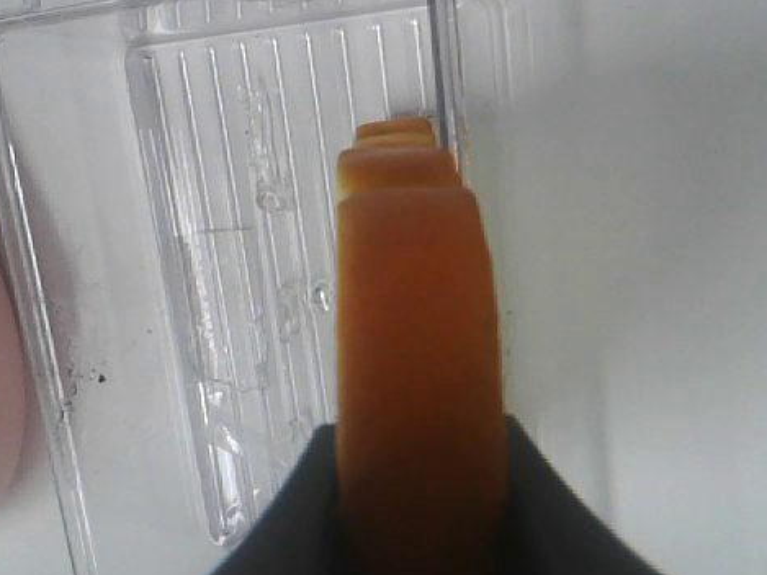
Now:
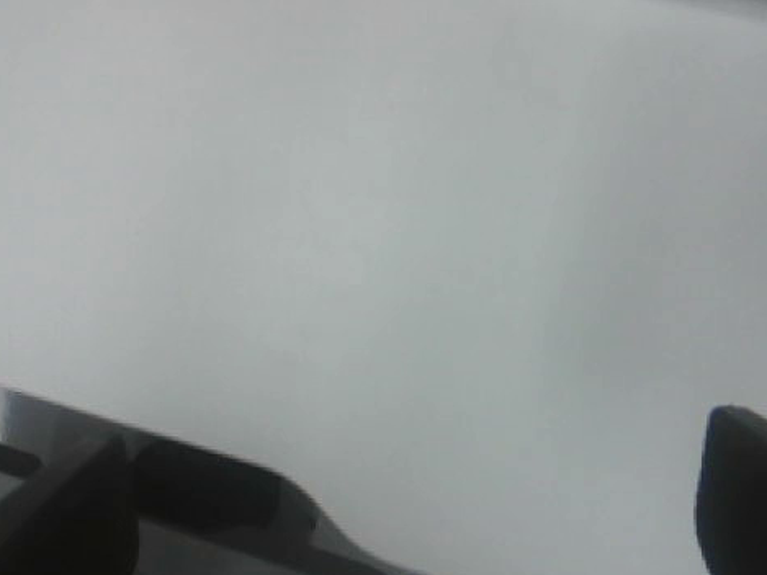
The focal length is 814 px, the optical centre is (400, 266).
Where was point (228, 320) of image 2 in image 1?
out of view
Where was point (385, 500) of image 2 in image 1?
out of view
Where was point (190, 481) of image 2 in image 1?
out of view
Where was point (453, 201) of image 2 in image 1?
out of view
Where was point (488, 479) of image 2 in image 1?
out of view
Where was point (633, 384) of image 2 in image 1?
out of view
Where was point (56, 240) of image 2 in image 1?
out of view
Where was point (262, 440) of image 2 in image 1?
out of view
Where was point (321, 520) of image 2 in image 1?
out of view
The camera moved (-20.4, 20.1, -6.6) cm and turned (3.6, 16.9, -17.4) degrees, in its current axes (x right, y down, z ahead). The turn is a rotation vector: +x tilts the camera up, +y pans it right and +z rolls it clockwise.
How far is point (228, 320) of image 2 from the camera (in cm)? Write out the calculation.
Match in image 1: out of view, so can't triangulate
Depth ≈ 34.9 cm
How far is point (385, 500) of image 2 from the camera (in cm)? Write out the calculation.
Match in image 1: out of view, so can't triangulate
Depth ≈ 34.4 cm
